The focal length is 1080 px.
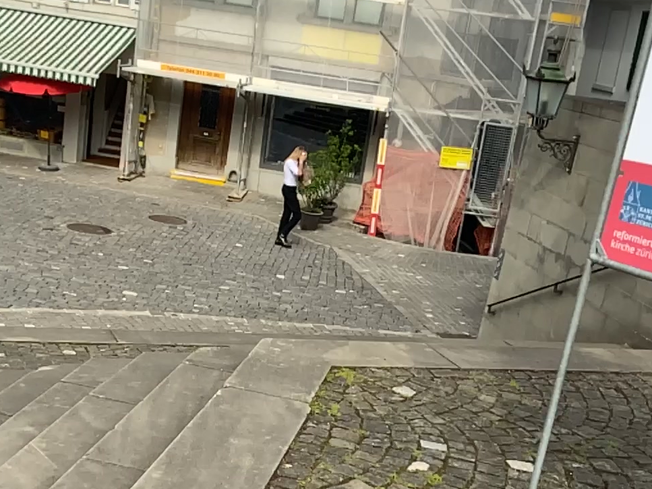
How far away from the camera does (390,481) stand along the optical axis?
11.4 ft

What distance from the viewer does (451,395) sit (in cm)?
446

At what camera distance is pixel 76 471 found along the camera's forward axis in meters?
3.63

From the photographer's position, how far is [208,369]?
15.4 ft

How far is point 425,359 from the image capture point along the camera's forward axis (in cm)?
492
